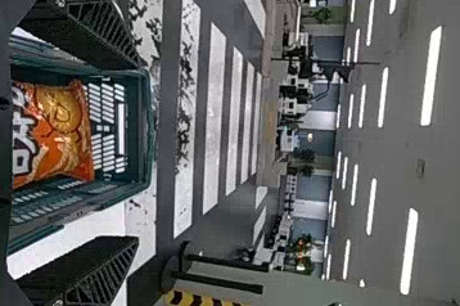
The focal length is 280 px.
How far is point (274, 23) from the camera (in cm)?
649.3
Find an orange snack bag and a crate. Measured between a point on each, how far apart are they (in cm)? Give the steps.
Orange snack bag: pixel (52, 124), depth ≈ 39.2 cm
Crate: pixel (57, 199), depth ≈ 38.4 cm
Difference in the image plane ≈ 10.7 cm
Depth difference = 39.2 − 38.4 = 0.8 cm
Distance = √(difference in the image plane² + depth difference²) = √(10.7² + 0.8²) = 10.7 cm
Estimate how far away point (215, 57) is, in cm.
330.0
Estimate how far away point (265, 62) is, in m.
6.31
